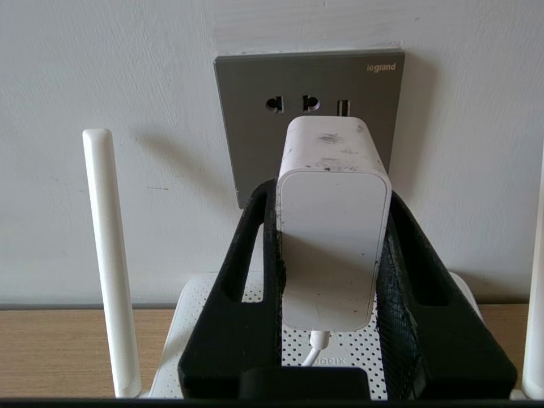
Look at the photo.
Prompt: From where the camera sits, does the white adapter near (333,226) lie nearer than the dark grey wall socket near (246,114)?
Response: Yep.

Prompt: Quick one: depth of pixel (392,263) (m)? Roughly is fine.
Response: Approximately 0.09 metres.

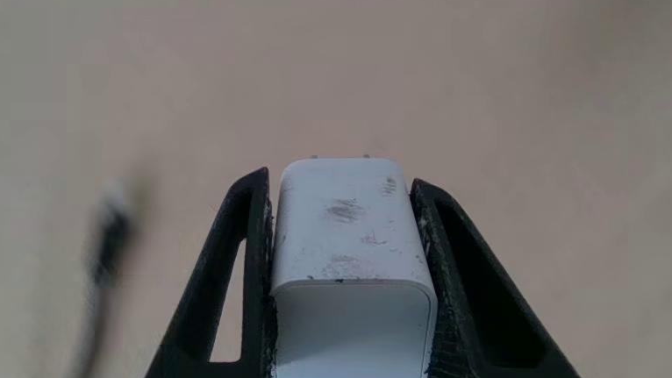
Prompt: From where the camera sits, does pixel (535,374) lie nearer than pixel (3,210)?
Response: Yep.

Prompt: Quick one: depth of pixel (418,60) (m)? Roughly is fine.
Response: Approximately 0.28 metres.

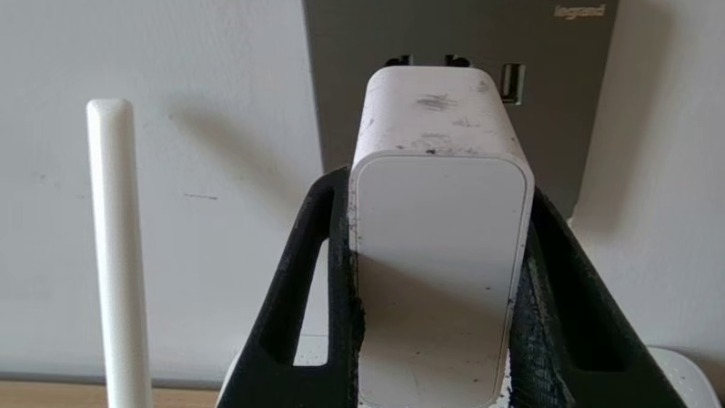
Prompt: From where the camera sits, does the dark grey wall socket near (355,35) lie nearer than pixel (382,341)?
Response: Nope.

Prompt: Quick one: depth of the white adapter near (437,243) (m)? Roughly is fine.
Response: Approximately 0.10 metres.

